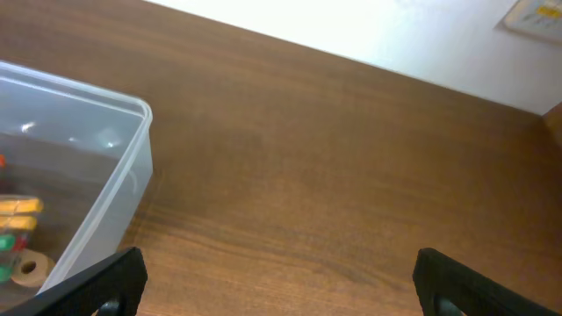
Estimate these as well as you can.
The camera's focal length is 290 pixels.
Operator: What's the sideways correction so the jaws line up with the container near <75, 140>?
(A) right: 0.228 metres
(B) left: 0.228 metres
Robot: (B) left: 0.228 metres
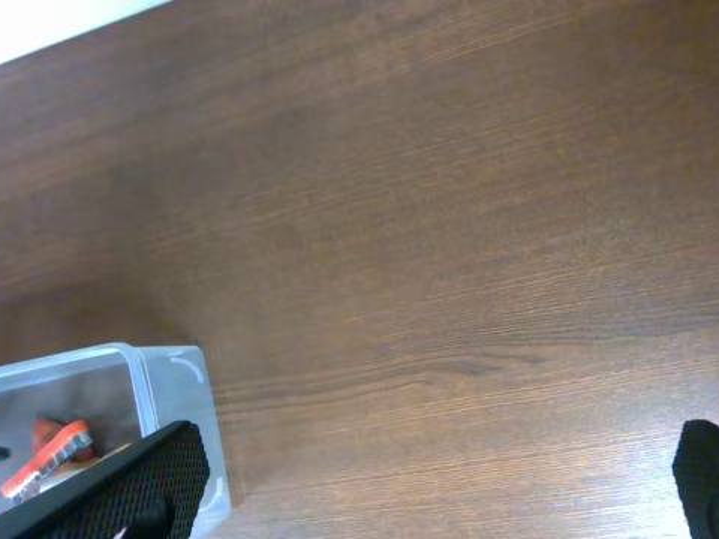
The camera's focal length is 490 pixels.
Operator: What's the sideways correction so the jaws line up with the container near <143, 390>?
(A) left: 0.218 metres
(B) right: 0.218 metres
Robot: (A) left: 0.218 metres
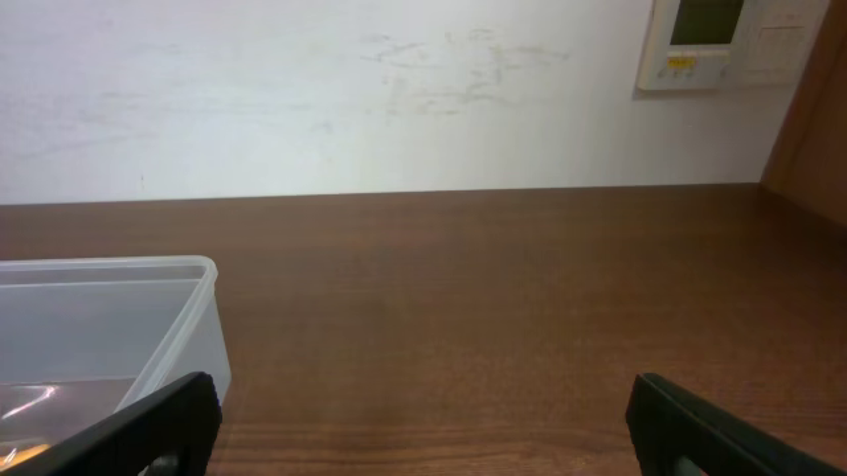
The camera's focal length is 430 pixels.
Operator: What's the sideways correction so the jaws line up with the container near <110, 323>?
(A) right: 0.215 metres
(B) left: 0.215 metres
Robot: (B) left: 0.215 metres
